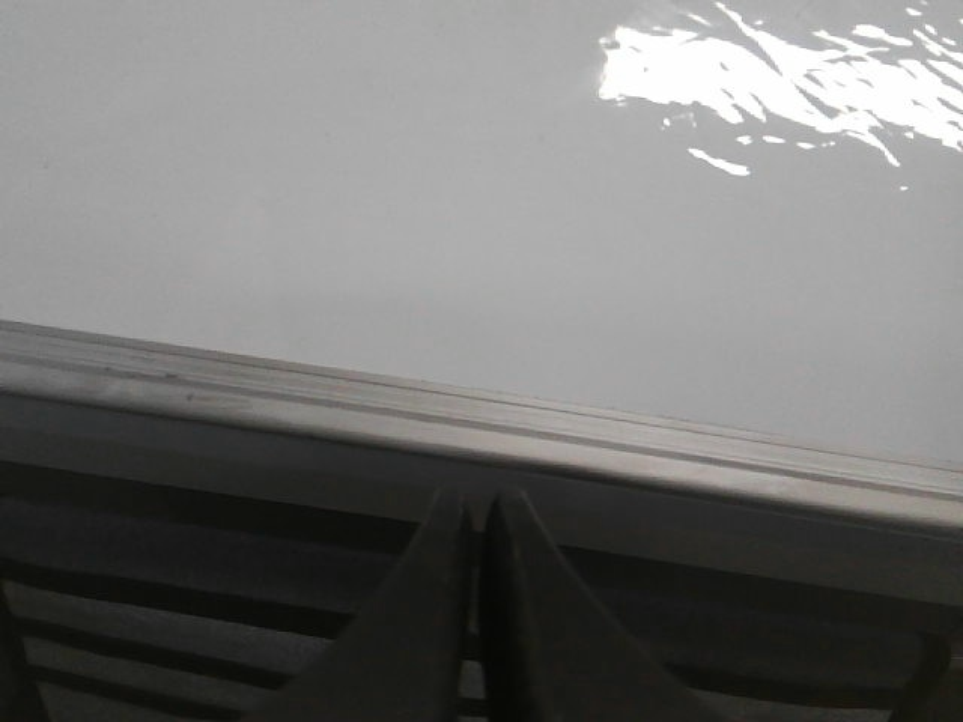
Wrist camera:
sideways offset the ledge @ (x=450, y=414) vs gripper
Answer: left: 0.7cm
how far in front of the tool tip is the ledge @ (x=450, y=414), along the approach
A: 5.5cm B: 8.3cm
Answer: B
